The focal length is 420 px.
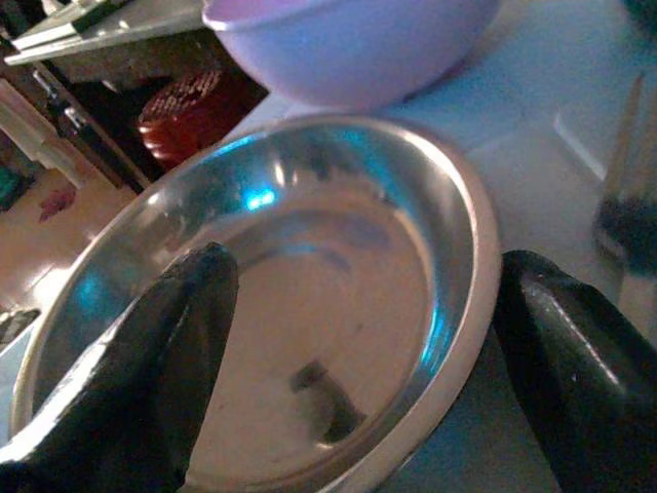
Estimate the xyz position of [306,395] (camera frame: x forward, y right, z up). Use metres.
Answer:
(0.122, -0.007, -0.044)

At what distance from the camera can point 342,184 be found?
160 mm

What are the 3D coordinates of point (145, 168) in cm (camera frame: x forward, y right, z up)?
(119.1, -53.0, 21.5)

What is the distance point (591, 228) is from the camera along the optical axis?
0.110 metres

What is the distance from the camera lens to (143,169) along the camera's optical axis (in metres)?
1.188

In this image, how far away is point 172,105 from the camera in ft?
3.348

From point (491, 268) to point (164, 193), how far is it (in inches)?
5.76

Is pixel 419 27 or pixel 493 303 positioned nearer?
pixel 493 303

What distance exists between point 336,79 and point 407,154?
0.162 ft

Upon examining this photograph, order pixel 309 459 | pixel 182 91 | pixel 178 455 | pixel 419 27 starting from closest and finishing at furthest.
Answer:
pixel 178 455 → pixel 309 459 → pixel 419 27 → pixel 182 91

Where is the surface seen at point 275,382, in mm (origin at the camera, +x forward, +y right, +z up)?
(128, -17, -43)

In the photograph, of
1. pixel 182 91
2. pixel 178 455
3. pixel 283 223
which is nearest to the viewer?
pixel 178 455

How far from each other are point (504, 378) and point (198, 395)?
0.206 ft

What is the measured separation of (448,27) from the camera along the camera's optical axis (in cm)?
14.3

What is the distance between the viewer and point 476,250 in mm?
85

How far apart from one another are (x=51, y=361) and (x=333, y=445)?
0.102 meters

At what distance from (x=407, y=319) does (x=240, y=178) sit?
99mm

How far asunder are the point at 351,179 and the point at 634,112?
91 millimetres

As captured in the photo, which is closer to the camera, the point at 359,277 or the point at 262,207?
the point at 359,277

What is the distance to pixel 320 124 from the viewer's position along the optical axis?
0.158 metres

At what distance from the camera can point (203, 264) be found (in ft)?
0.279

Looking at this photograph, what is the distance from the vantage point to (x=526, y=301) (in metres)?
0.077

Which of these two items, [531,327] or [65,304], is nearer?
[531,327]
